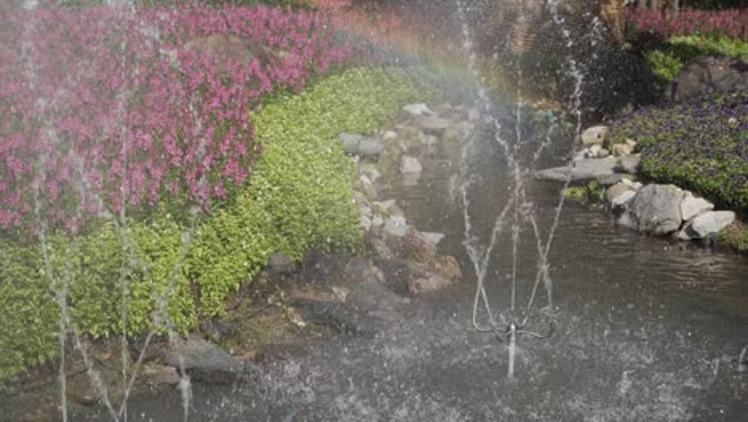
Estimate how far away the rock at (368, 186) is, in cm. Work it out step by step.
Opposite edges: (358, 176), (377, 197)
Actual size ≈ 40.0 cm
Apparent size = √((377 − 358)² + (197 − 176)²) = 28 px
Focal length ≈ 930 px
Depth = focal length × actual size / apparent size = 930 × 40.0 / 28 = 1328.6 cm
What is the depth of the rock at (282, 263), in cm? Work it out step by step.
Opposite edges: (268, 264), (296, 264)
Actual size ≈ 28.0 cm
Apparent size = 296 − 268 = 28 px
Depth = focal length × actual size / apparent size = 930 × 28.0 / 28 = 930.0 cm
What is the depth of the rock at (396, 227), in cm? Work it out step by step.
Opposite edges: (383, 226), (409, 226)
Actual size ≈ 30.8 cm
Apparent size = 409 − 383 = 26 px
Depth = focal length × actual size / apparent size = 930 × 30.8 / 26 = 1101.7 cm
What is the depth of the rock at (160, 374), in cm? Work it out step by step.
Opposite edges: (140, 373), (179, 378)
Actual size ≈ 31.4 cm
Apparent size = √((179 − 140)² + (378 − 373)²) = 39 px
Depth = focal length × actual size / apparent size = 930 × 31.4 / 39 = 748.8 cm
